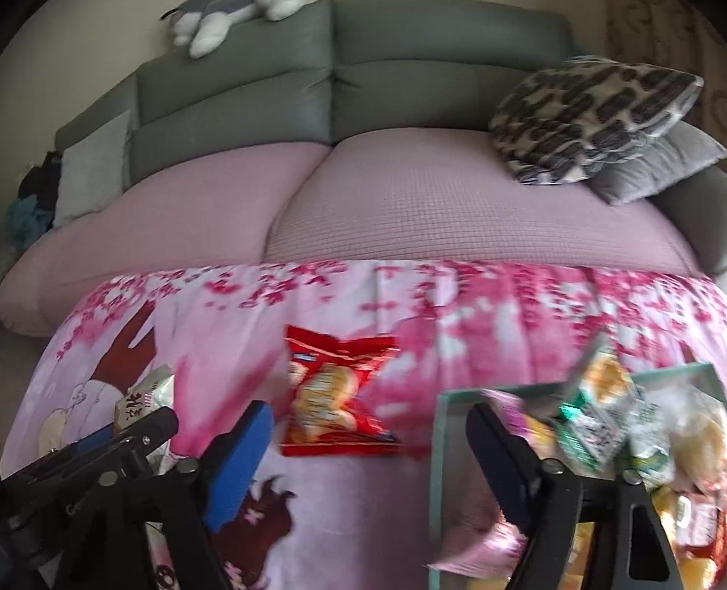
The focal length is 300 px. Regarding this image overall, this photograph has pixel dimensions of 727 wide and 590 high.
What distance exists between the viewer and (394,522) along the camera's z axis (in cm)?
13.5

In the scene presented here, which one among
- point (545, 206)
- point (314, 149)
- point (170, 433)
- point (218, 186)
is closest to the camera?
point (170, 433)

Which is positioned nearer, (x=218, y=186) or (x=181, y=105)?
(x=218, y=186)

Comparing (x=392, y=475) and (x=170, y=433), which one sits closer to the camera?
(x=170, y=433)

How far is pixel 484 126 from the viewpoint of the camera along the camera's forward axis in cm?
66.6

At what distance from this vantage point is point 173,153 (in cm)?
77.0

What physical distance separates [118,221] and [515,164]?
32.44 inches

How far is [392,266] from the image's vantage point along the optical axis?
298mm

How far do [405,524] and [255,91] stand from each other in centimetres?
99.8

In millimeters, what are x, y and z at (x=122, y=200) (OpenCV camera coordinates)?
(-702, -298, 650)

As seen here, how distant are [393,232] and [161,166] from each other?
92.3 centimetres

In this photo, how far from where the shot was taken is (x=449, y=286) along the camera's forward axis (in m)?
0.269

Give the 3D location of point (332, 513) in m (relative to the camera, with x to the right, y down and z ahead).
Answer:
(-0.018, 0.125, 0.141)

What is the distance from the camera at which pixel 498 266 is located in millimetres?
284

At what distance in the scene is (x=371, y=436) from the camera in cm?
15.9

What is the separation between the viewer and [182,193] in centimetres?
55.5

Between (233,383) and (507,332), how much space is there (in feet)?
0.717

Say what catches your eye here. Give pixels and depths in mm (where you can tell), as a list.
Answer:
- red snack packet (336, 398): 148 mm
- plush toy (232, 9)
- teal tray (440, 466): 133 mm
- pink-covered grey sofa (410, 196): 386 mm
